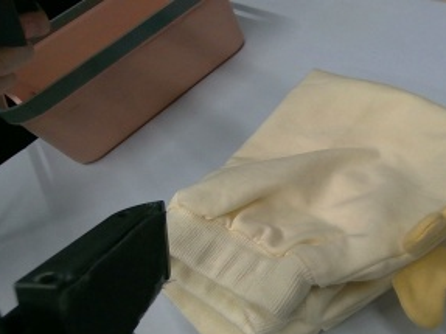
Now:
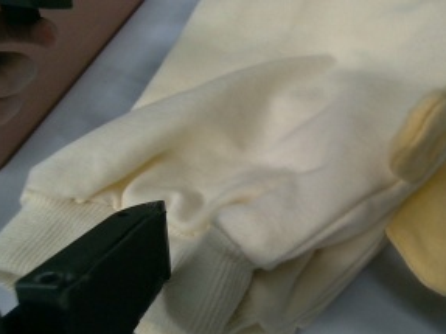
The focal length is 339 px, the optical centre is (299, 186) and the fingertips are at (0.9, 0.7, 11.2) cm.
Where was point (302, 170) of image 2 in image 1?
[349, 232]
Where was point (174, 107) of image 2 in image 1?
[273, 170]
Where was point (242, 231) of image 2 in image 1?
[314, 262]
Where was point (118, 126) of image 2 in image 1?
[238, 175]
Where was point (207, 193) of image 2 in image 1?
[285, 230]
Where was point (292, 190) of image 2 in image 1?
[344, 244]
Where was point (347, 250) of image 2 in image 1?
[366, 287]
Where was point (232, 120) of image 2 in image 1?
[306, 185]
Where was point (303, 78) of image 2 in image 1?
[356, 164]
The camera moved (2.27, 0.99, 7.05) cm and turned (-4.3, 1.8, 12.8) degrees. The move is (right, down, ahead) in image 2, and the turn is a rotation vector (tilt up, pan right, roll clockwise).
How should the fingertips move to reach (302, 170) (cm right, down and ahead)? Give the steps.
Match in image 1: (349, 232)
Lens distortion: small
Corrected for the turn = (349, 232) rotated by (4.3, -1.8, -12.8) degrees = (344, 195)
Disparity in x = 344 - 302 = 42 px
Pixels from centre = 344 - 299 = 45 px
Depth = (focal length * move right - pixels from centre * move ahead) / disparity = (339 * 2.27 - 45 * 7.05) / 42 = (769.53 - 317.25) / 42 = 452.28 / 42 = 10.8 cm
Right of the camera = (x - centre x) * depth / focal length = (302 - 299) * 10.8 / 339 = 0.1 cm
Down from the camera = (y - centre y) * depth / focal length = (170 - 186) * 10.8 / 339 = -0.5 cm
From the fingertips = (right, down, depth) - fingertips = (0.1, -0.5, 10.8) - (0.9, 0.7, 11.2) = (-0.8, -1.2, -0.4) cm
If I closed now, would that point be between the fingertips? maybe
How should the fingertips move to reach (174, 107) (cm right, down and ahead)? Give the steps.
Match in image 1: (273, 170)
Lens distortion: small
Corrected for the turn = (273, 170) rotated by (4.3, -1.8, -12.8) degrees = (256, 152)
Disparity in x = 256 - 174 = 82 px
Pixels from centre = 256 - 299 = -43 px
Depth = (focal length * move right - pixels from centre * move ahead) / disparity = (339 * 2.27 - (-43) * 7.05) / 82 = (769.53 - (-303.15)) / 82 = 1072.68 / 82 = 13.1 cm
Right of the camera = (x - centre x) * depth / focal length = (174 - 299) * 13.1 / 339 = -4.8 cm
Down from the camera = (y - centre y) * depth / focal length = (107 - 186) * 13.1 / 339 = -3.1 cm
From the fingertips = (right, down, depth) - fingertips = (-4.8, -3.1, 13.1) - (0.9, 0.7, 11.2) = (-5.7, -3.8, 1.9) cm
If I closed now, would that point be between the fingertips? no
